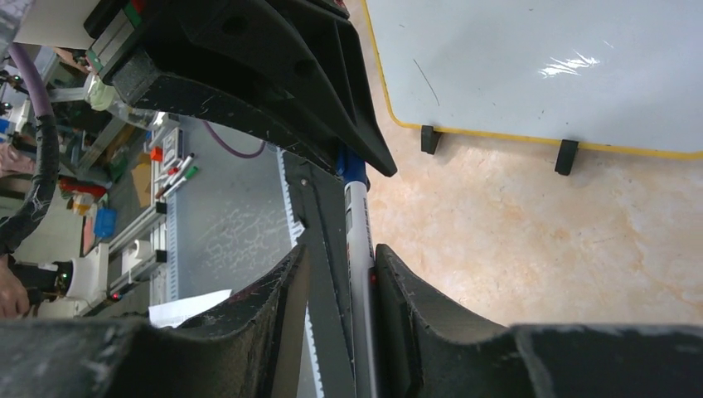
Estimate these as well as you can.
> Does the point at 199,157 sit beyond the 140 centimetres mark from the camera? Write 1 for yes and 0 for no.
0
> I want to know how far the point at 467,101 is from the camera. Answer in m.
Approximately 0.362 metres.
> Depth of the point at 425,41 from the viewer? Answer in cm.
Approximately 34.9 centimetres.
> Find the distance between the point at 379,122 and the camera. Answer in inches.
Approximately 19.6 inches.
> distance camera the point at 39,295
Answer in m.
Approximately 0.859 metres.
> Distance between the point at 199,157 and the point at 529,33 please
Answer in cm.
Approximately 69.8 centimetres.
